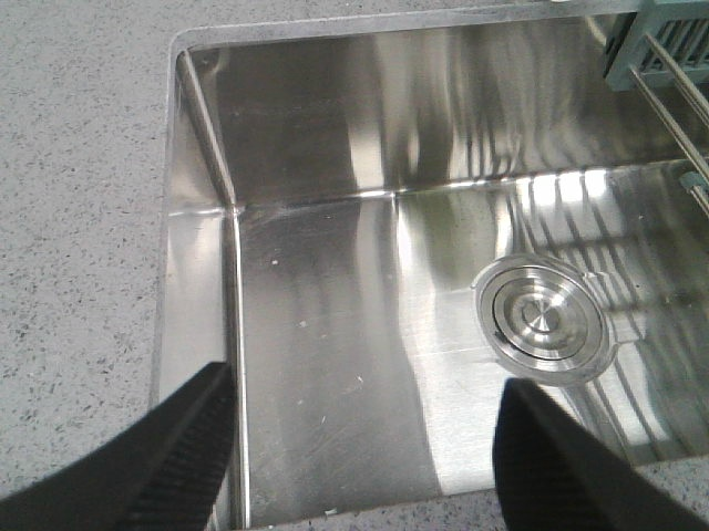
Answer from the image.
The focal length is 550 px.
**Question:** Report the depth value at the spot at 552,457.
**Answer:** 87 mm.

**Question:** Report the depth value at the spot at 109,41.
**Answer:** 390 mm.

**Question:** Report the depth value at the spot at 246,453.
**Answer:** 426 mm.

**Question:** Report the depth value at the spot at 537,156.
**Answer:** 573 mm.

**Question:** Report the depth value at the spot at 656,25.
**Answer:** 449 mm.

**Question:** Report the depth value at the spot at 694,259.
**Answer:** 543 mm.

